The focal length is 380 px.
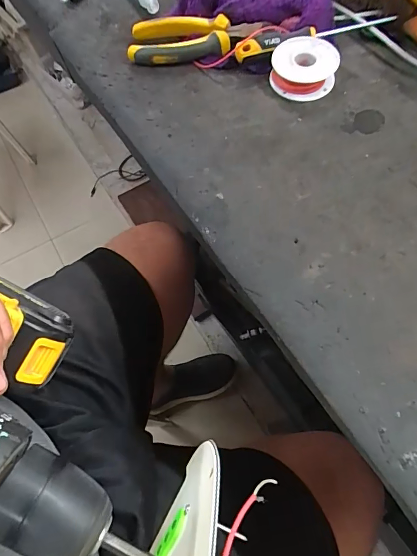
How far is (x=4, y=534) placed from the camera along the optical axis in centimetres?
15.5

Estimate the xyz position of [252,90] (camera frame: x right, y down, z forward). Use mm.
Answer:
(43, -186, 376)

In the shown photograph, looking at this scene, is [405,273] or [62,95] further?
[62,95]

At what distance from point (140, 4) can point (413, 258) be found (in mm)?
435

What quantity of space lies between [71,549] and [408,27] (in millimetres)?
517

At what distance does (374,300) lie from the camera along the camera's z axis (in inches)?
10.42

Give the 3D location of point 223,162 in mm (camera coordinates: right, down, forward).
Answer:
(13, -102, 334)

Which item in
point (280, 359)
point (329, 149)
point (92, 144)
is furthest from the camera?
point (92, 144)

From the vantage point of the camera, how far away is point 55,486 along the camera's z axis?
162mm

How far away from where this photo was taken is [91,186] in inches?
54.11

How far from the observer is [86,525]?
0.160m

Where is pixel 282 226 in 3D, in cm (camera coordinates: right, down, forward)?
(5.8, -4.0, 29.6)

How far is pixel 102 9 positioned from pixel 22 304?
38.7 cm

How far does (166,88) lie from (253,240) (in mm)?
205

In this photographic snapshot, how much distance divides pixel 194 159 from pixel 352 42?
0.733 ft

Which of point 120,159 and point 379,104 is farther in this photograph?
point 120,159

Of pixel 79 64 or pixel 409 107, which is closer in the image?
pixel 409 107

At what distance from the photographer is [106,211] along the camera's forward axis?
1.281m

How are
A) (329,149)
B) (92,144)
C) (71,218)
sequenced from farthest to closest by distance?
1. (92,144)
2. (71,218)
3. (329,149)

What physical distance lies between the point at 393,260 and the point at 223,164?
15.9 centimetres

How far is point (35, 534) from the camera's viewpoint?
156 millimetres

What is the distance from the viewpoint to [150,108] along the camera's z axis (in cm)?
37.8

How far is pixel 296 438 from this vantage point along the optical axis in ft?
1.619
